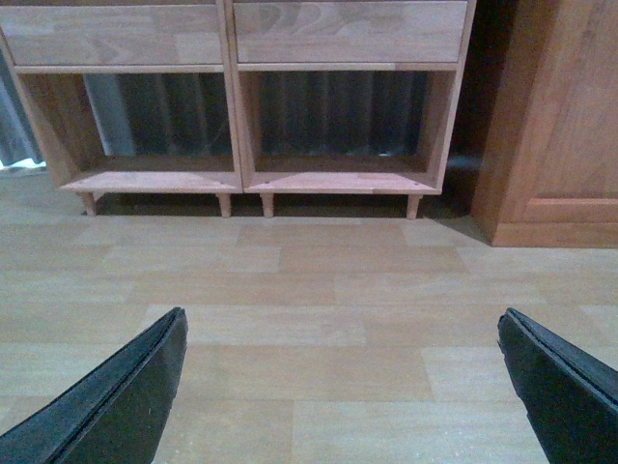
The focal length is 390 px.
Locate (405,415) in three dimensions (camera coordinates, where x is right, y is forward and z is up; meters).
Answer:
(0.162, 0.646, -0.302)

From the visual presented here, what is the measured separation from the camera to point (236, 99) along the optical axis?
40.37 inches

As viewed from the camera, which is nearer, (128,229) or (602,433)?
(602,433)

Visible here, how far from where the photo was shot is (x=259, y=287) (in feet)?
3.08

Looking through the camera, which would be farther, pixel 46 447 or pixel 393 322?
pixel 393 322

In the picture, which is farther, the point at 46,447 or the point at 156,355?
the point at 156,355

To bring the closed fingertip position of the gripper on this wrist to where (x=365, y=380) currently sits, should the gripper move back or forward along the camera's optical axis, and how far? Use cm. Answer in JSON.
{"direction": "forward", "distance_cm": 60.8}

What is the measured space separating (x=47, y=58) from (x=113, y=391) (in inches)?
48.45

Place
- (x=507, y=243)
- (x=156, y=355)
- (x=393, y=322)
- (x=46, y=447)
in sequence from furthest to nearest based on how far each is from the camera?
(x=507, y=243) > (x=393, y=322) > (x=156, y=355) > (x=46, y=447)

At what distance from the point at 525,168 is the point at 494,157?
0.324 feet

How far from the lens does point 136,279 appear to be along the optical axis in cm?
95.1

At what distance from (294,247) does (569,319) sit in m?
0.68

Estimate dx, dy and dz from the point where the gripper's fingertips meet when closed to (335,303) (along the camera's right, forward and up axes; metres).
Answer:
(0.053, 0.791, -0.131)

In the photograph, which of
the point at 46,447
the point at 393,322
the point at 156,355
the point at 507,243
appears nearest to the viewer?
the point at 46,447

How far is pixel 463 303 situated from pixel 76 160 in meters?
1.24

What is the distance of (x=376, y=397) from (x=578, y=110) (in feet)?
2.66

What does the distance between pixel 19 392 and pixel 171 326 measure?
80.5 centimetres

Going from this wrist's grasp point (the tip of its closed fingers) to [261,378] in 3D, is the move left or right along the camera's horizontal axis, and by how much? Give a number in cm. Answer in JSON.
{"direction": "left", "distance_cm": 9.8}

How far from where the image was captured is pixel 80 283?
0.93 meters

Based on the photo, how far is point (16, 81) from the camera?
101.6cm

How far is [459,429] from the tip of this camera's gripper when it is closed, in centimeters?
64.3

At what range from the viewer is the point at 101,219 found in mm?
1197

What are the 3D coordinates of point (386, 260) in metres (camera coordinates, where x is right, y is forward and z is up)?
(0.206, 1.028, -0.064)

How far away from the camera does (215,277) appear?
0.96m

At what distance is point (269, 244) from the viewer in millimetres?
1093

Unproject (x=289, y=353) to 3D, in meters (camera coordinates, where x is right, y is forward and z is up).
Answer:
(-0.040, 0.765, -0.232)

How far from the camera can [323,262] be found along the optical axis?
3.348ft
